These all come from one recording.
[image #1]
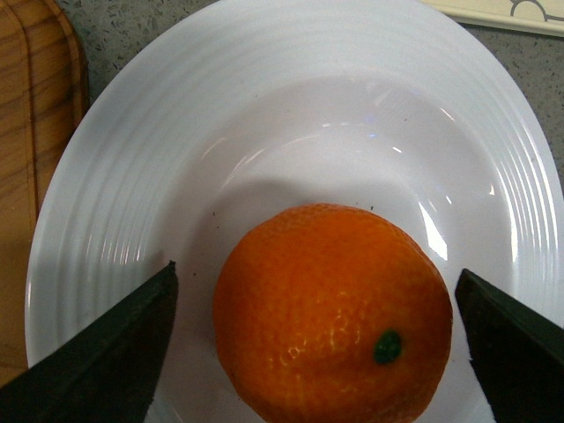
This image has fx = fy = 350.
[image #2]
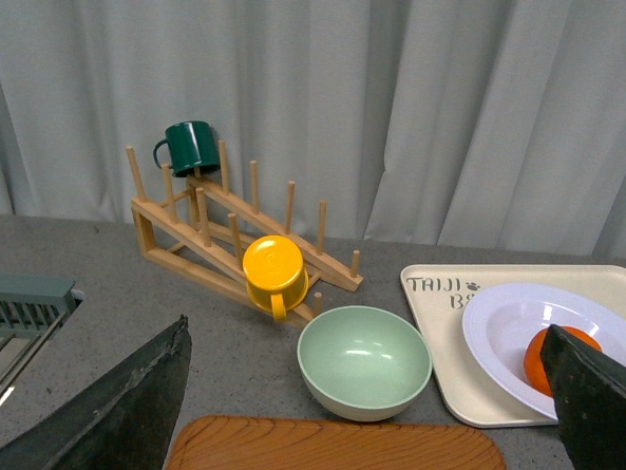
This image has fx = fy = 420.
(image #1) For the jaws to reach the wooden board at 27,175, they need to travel 89 mm left, 24 mm up and 22 mm forward.
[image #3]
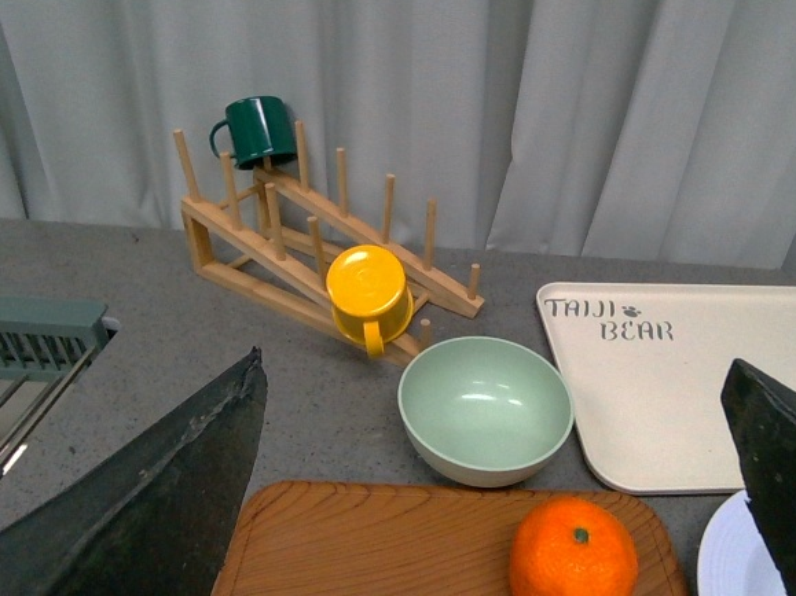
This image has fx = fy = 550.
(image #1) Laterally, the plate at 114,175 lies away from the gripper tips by 58 mm left.
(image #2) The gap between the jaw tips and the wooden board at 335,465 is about 313 mm.
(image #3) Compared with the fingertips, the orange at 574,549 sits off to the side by 65 mm right.
